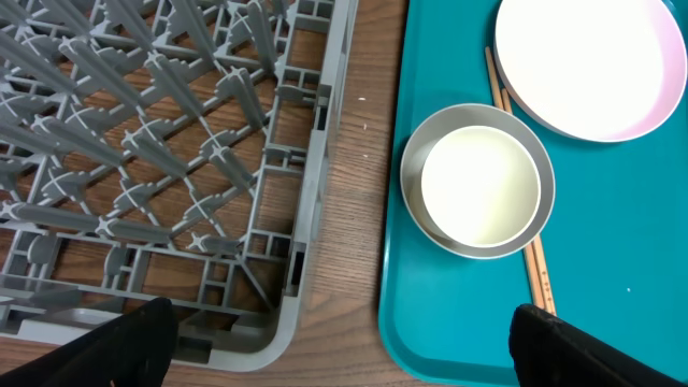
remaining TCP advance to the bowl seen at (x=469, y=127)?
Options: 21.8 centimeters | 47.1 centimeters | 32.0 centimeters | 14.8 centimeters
14.8 centimeters
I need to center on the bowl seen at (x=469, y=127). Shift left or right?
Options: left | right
right
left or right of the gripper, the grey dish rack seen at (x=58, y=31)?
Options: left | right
left
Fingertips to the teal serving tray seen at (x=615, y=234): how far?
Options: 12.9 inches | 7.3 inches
12.9 inches
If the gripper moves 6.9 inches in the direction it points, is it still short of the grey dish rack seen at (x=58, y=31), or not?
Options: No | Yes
Yes
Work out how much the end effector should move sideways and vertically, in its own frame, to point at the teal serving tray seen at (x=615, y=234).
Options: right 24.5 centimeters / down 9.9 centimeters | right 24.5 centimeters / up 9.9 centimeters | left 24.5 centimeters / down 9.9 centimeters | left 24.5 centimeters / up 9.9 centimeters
right 24.5 centimeters / down 9.9 centimeters
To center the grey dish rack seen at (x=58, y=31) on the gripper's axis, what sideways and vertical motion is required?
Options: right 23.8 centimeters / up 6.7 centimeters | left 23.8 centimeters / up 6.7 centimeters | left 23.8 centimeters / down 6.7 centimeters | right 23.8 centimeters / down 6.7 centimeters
left 23.8 centimeters / up 6.7 centimeters
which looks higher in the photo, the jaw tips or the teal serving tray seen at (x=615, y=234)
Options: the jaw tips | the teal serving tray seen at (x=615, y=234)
the teal serving tray seen at (x=615, y=234)
